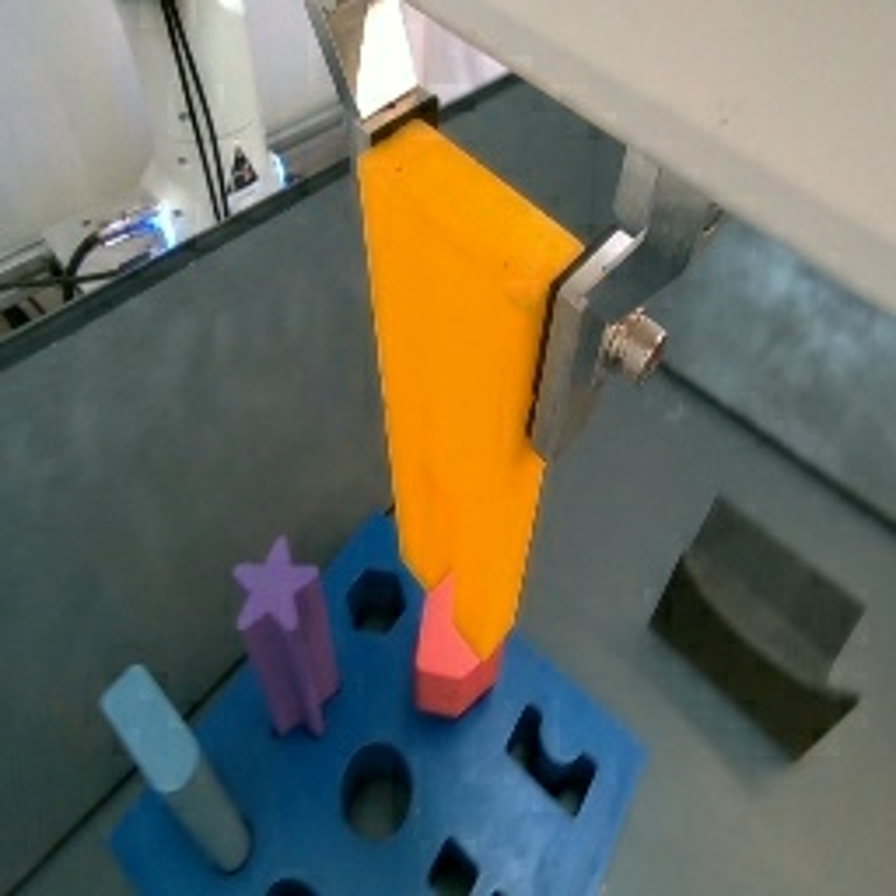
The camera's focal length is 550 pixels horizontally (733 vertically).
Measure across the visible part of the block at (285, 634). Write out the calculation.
True size: about 9.9 cm
Edges: (270, 552), (301, 721)
Apparent size = sqrt((301 - 270)^2 + (721 - 552)^2) = 172 px
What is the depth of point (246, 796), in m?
0.32
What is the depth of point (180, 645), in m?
0.39
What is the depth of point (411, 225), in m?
0.13
